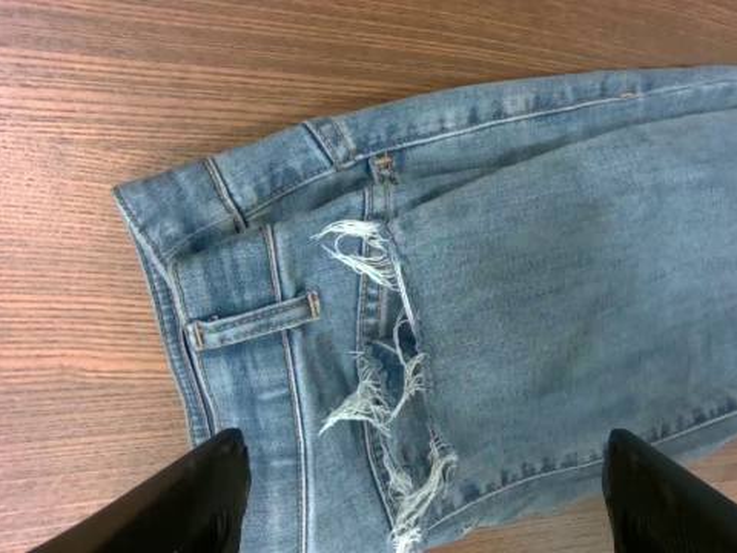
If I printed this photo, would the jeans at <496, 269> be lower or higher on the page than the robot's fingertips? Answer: Higher
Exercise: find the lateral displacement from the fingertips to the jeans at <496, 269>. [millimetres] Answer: Right 33 millimetres
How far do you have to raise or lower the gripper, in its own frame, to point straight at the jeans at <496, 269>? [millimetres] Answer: Down 35 millimetres
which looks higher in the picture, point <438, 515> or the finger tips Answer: The finger tips
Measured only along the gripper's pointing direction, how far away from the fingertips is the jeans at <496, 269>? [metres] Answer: 0.158 metres
